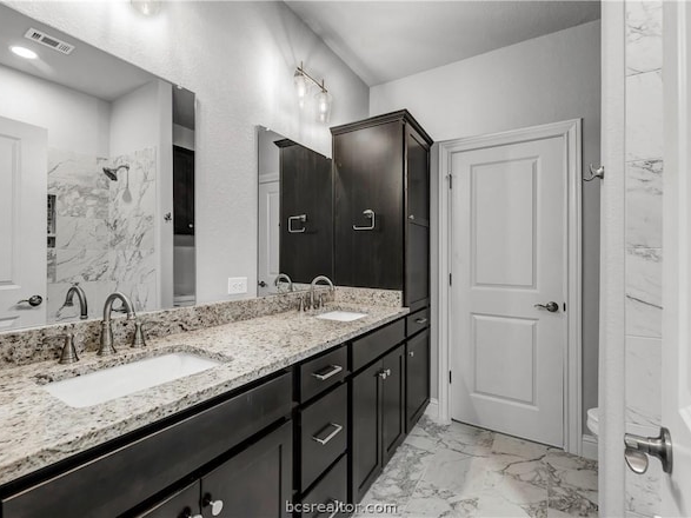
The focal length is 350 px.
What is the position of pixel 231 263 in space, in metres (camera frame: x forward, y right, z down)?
(1.81, -0.59, 0.02)

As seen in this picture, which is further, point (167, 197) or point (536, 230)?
point (536, 230)

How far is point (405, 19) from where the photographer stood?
2.27m

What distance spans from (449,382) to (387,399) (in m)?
0.97

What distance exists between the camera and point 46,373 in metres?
0.97

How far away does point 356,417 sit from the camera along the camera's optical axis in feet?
5.41

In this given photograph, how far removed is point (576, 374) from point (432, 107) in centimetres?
220

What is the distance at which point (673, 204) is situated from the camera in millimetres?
481

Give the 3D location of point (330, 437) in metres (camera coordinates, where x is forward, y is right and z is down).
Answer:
(1.42, -0.06, 0.72)

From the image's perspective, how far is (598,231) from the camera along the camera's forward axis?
223 cm

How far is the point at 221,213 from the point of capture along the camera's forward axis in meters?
1.76

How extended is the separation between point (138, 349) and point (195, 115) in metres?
1.06

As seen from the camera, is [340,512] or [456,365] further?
[456,365]

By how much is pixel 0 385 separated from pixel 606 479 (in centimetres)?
186

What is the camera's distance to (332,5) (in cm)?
216

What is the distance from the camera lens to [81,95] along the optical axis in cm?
123

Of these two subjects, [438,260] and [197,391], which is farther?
[438,260]

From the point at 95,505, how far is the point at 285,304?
149cm

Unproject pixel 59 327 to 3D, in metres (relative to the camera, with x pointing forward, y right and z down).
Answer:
(1.15, -0.95, 0.23)

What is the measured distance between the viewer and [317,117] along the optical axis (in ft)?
8.14

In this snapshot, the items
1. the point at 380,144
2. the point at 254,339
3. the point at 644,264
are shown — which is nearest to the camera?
the point at 644,264

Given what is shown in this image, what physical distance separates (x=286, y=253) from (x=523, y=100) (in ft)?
6.53

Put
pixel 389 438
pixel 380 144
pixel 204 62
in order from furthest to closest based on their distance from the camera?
pixel 380 144 → pixel 389 438 → pixel 204 62
